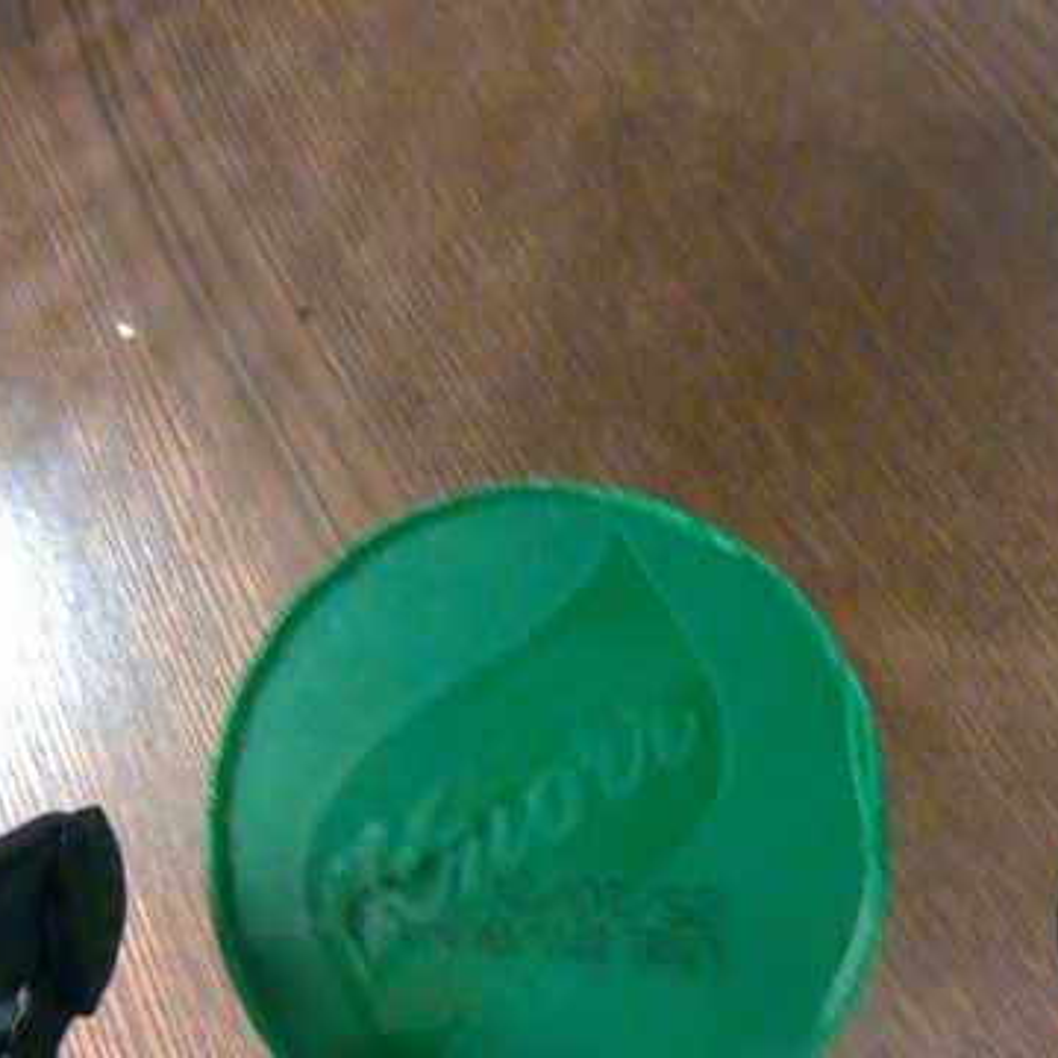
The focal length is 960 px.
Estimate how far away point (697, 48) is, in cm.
21.3
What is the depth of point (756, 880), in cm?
8.5
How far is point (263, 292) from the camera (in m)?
0.210
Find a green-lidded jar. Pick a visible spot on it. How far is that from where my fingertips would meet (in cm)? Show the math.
Where the fingertips would meet: at (565, 876), depth ≈ 9.5 cm
Green-lidded jar: at (553, 806), depth ≈ 8.9 cm
Ahead = object depth − fingertip depth = 8.9 − 9.5 = -0.6 cm
Right of the fingertips ≈ -0.1 cm
Down from the fingertips ≈ -0.9 cm
Distance = √(ahead² + right² + down²) = √((-0.6)² + (-0.1)² + (-0.9)²) = 1.1 cm
